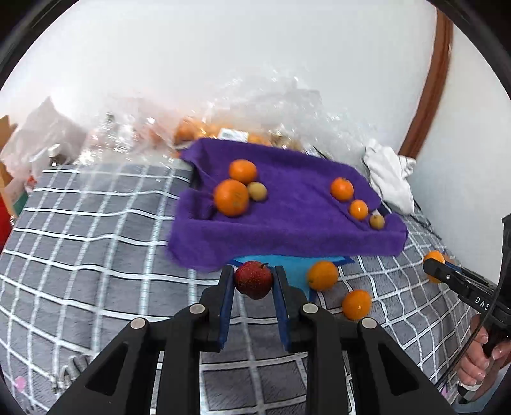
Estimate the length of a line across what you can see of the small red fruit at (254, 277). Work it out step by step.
Real size ≈ 2.2 cm
Opposite edges: (246, 294), (262, 263)
Size in the image = sqrt((262 - 246)^2 + (294 - 263)^2) = 35 px
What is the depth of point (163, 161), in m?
0.282
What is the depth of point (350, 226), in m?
0.275
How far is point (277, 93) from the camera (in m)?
0.386
